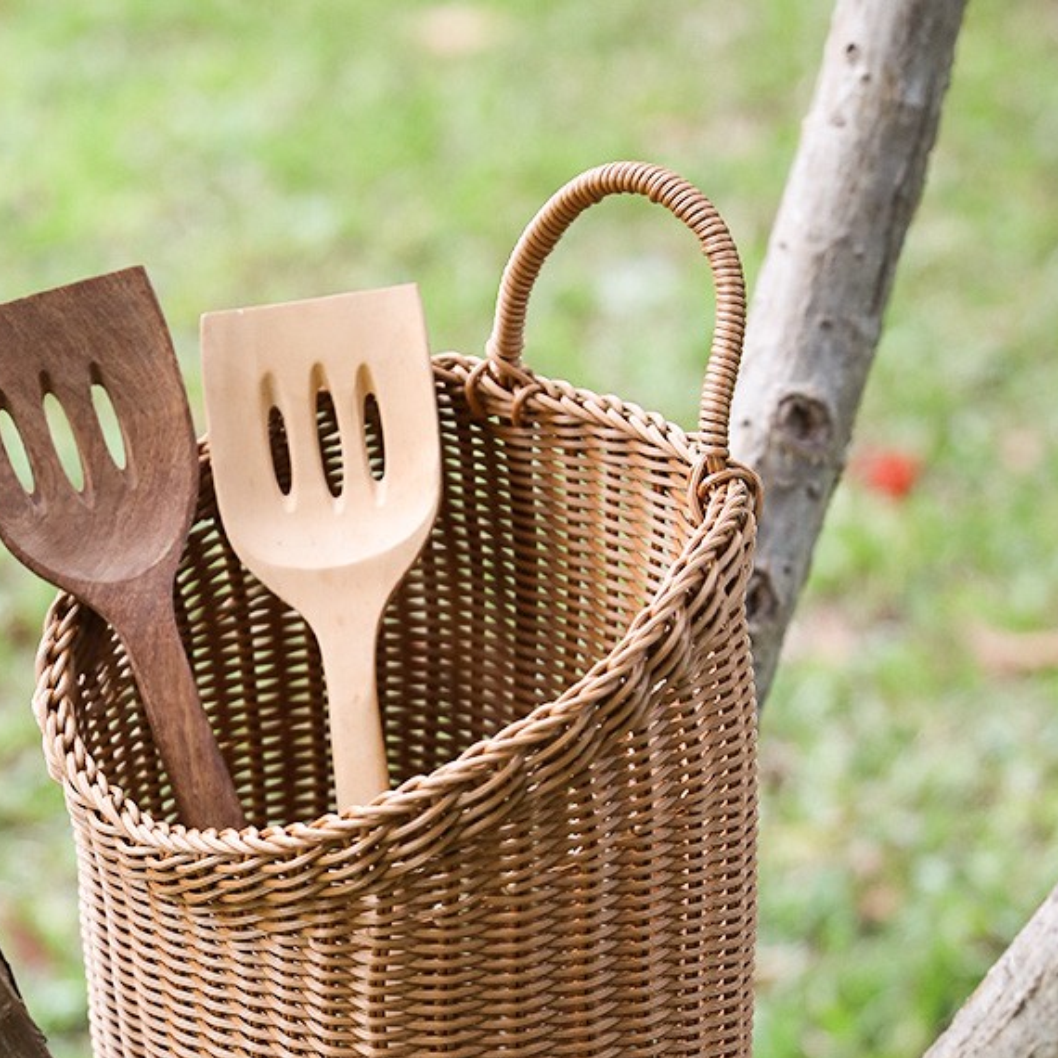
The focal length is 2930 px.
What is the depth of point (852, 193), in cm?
98.6
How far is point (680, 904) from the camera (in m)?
0.806
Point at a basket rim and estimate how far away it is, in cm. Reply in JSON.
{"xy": [529, 730], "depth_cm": 74.7}
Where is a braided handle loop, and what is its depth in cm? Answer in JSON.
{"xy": [706, 236], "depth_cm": 82.2}
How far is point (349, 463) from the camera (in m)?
0.906
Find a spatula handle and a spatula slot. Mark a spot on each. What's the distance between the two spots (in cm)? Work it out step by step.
Spatula handle: at (179, 719), depth ≈ 85.6 cm
Spatula slot: at (329, 438), depth ≈ 93.2 cm
Gap in the image plane ≈ 10.0 cm
Depth gap = 93.2 - 85.6 = 7.6 cm
Straight-line distance = √(gap in the image plane² + depth gap²) = √(10.0² + 7.6²) = 12.6 cm
